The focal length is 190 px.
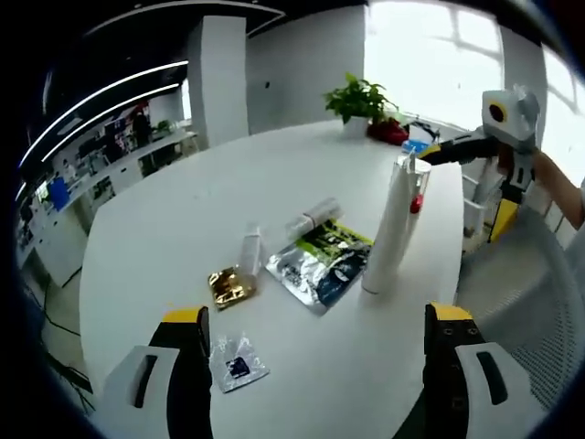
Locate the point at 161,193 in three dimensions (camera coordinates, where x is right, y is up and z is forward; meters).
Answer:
(-0.504, 0.108, 0.502)

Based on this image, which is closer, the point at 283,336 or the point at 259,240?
the point at 283,336

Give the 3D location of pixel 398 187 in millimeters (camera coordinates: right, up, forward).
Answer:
(59, 26, 121)

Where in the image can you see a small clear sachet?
[239, 362]

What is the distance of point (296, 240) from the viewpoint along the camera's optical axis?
0.32 metres

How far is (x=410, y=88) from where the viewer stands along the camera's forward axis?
1560mm

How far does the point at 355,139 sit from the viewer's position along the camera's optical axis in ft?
3.06

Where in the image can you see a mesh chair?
(538, 302)

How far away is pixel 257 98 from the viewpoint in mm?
2655

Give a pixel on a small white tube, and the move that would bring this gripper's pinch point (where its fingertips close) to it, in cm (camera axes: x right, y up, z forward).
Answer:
(249, 251), offset (-8.5, 1.4, 14.3)

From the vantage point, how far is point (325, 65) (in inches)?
74.61

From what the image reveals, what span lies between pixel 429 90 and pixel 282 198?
2.22 meters

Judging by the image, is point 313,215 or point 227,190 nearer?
point 313,215

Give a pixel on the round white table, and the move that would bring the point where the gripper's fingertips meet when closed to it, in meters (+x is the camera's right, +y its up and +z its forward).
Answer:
(164, 230), offset (-0.329, 0.040, 0.224)

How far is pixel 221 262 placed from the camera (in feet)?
0.93

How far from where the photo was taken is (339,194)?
0.45 meters

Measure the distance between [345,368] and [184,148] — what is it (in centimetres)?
314.4

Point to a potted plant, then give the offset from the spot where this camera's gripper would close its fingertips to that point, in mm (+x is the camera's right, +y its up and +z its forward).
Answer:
[361,97], offset (267, 722, 708)

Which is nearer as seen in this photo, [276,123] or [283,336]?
[283,336]

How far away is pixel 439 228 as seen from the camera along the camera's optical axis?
345 mm

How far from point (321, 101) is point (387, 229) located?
2.71 meters

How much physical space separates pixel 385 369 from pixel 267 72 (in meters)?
3.44

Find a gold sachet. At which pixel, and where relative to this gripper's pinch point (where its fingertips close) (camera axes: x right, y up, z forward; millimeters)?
(230,287), offset (-109, -36, 120)
